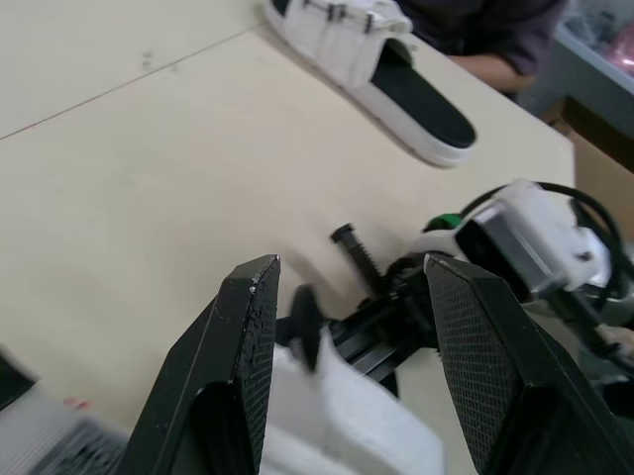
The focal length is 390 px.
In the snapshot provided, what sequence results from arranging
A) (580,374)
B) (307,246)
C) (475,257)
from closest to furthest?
(580,374)
(475,257)
(307,246)

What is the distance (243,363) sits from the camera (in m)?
0.064

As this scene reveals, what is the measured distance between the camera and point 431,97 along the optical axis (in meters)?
0.397

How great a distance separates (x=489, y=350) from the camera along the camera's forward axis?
0.223 ft

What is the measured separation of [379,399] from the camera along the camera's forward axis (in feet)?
0.421

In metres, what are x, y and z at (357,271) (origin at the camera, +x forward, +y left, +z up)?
(0.229, -0.023, -0.020)

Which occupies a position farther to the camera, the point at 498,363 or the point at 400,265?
the point at 400,265

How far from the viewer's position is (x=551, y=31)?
0.769 m

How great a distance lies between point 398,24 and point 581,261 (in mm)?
289

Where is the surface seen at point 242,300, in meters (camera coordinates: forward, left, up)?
(0.072, 0.014, -0.012)

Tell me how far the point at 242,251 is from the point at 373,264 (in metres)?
0.083

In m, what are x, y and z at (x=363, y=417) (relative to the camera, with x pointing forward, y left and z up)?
(0.121, -0.014, -0.056)

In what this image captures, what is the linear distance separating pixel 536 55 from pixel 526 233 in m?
0.818

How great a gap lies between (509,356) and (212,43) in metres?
0.395

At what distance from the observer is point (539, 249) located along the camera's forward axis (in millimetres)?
147

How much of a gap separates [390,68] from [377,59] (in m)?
0.016

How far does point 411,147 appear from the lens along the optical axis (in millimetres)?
373

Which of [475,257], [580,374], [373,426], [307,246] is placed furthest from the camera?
[307,246]

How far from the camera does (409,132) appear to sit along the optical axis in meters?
0.362

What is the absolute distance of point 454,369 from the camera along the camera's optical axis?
86mm

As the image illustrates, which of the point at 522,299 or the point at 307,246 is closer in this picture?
the point at 522,299

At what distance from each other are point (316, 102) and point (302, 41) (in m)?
0.061

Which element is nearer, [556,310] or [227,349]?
[227,349]
